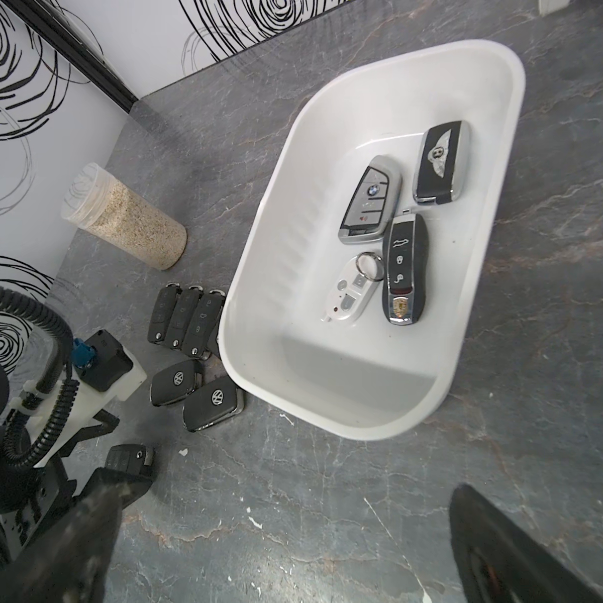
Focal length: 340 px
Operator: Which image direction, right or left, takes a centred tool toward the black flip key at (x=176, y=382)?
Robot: left
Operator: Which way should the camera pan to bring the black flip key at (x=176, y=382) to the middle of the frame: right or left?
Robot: left
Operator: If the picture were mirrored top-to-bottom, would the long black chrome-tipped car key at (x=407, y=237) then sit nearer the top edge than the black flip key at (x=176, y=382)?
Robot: no
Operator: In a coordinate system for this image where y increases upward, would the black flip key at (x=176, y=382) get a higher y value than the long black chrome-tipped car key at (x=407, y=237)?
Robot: no
